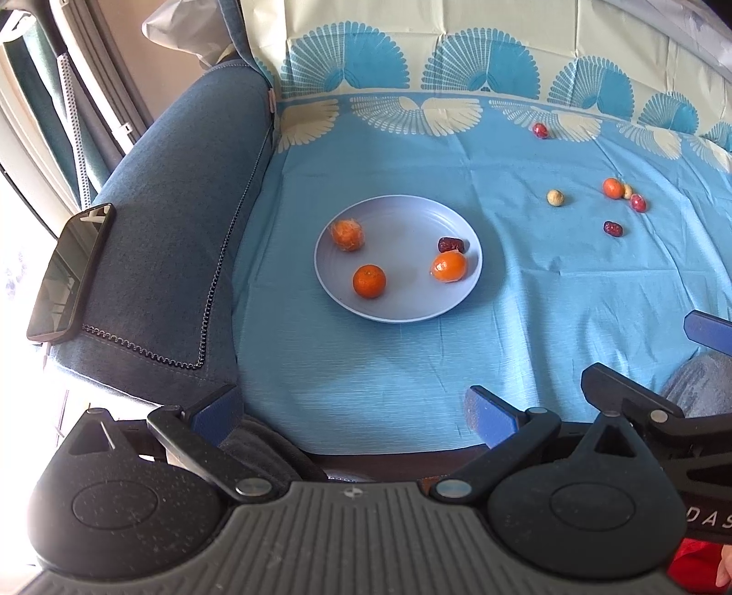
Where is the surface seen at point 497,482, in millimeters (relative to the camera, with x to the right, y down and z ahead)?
(31, 38, 62)

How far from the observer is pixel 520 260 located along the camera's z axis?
38.8 centimetres

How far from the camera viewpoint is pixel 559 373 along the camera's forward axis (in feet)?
1.024

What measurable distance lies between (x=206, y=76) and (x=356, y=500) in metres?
0.776

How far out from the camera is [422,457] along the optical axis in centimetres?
30.0

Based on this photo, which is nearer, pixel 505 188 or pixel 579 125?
pixel 505 188

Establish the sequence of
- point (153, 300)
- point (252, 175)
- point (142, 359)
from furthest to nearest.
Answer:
point (252, 175) > point (153, 300) > point (142, 359)

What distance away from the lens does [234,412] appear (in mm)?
129

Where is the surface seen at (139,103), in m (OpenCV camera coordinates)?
(-0.662, -0.617, 0.743)

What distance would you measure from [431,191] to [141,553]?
0.516m

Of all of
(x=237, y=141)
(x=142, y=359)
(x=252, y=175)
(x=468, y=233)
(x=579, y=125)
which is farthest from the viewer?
(x=579, y=125)

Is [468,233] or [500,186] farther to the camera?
[500,186]

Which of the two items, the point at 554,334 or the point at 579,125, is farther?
the point at 579,125

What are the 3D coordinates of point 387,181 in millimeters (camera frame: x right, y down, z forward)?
(48, -192, 502)

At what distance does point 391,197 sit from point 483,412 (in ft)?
1.231

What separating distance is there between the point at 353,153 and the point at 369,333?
35.2cm

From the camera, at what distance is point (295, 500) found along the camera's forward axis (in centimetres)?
5.6

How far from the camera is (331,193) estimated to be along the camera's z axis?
49.5 centimetres

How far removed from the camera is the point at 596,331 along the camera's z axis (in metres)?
0.327

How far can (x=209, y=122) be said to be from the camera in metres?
0.426

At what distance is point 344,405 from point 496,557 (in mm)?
298

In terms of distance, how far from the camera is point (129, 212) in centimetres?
29.9

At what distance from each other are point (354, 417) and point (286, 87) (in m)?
0.633
